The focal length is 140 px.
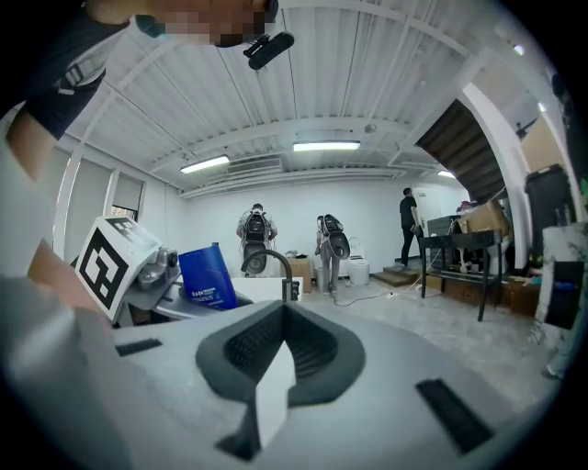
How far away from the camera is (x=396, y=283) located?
6.647 ft

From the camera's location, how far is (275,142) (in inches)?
92.37

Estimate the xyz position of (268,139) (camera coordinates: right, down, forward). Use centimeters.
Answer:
(-34.4, -173.4, 226.0)

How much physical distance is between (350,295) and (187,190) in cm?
471.1

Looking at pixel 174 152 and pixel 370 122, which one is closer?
pixel 370 122

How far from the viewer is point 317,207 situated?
3.224m

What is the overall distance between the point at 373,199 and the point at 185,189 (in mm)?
5045

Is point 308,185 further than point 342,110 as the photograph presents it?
Yes

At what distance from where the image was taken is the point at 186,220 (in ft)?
11.482

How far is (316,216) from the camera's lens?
3.214 metres

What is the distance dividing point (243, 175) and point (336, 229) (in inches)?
92.40

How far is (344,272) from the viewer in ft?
9.969

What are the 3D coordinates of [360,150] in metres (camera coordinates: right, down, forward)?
(1.566, -1.794, 2.496)

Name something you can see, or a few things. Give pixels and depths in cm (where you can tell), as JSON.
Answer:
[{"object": "black table", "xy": [460, 258]}, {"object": "bottle", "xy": [208, 276], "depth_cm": 13.9}]

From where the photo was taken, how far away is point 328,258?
2.242 m

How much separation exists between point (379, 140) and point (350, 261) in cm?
260.5

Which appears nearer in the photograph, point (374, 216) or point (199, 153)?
point (199, 153)

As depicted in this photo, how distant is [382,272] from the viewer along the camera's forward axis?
2852mm
